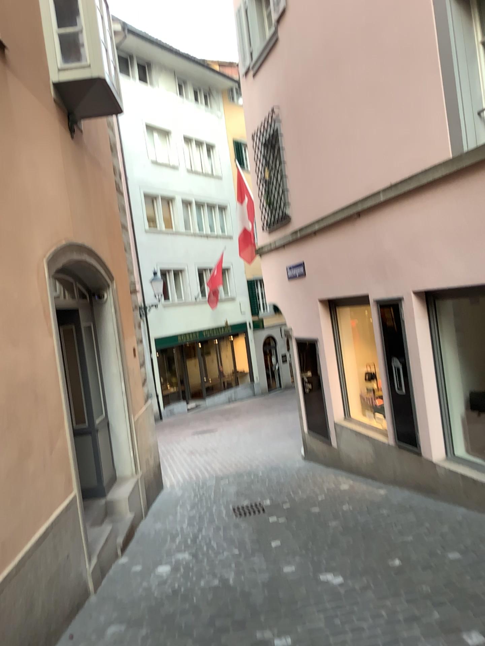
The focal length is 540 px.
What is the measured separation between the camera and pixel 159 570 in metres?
4.52

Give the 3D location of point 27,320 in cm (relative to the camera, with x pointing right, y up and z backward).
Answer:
(-147, 0, -366)

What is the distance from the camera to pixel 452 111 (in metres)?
4.51

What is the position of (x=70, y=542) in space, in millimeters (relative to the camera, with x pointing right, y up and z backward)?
(-1273, -1633, -3967)

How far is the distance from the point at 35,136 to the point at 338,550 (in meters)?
4.16

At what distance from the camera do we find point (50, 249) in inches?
174

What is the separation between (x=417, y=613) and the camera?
3236 mm

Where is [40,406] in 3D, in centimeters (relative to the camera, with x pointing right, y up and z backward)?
(-139, -58, -367)

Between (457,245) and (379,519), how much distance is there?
2.59 m

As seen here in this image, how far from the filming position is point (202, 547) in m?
4.97

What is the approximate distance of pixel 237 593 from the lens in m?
3.93

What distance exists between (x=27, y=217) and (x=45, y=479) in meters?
1.86

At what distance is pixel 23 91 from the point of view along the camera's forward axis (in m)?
4.10

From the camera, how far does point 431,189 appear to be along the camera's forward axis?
15.7ft

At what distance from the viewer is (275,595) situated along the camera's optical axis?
3.82 m

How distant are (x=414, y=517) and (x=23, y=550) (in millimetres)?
3374
